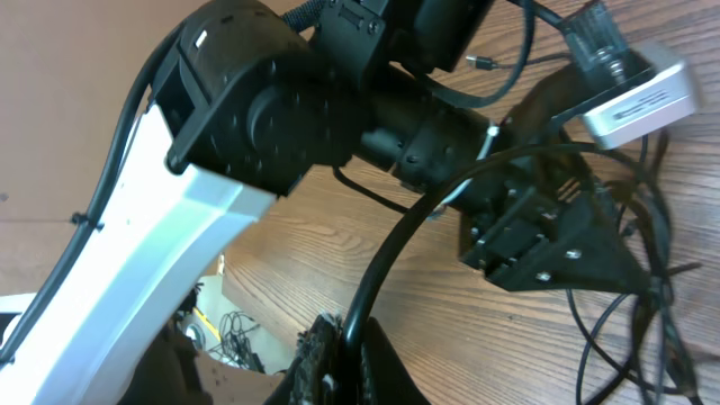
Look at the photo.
Looking through the camera, point (286,250) is about 29.7 inches away.
The direct distance between point (441,276) and point (694,191) works out to 10.4 inches.
From the viewpoint of this photo, point (124,167) is 6.8 inches away.
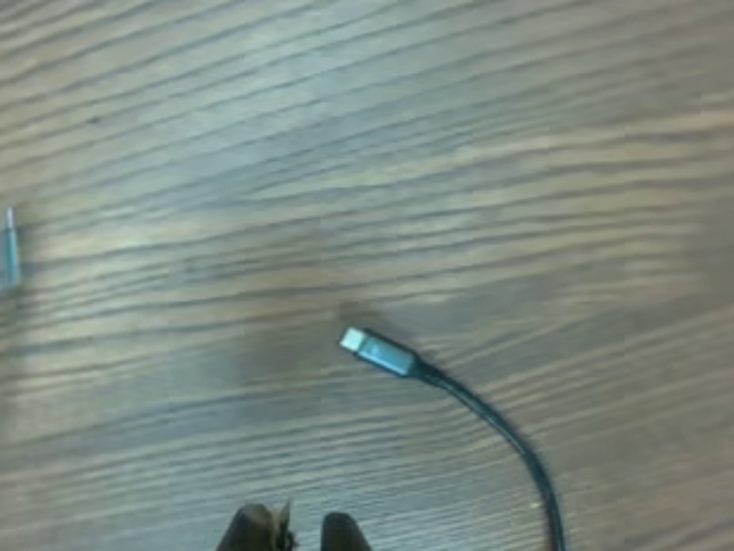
Looking through the camera, point (533,428) is about 12.0 inches away.
The direct distance between point (124,103) and point (217,331) works out to 3.6 inches.
From the viewpoint of this photo, point (124,103) is 11.0 inches away.
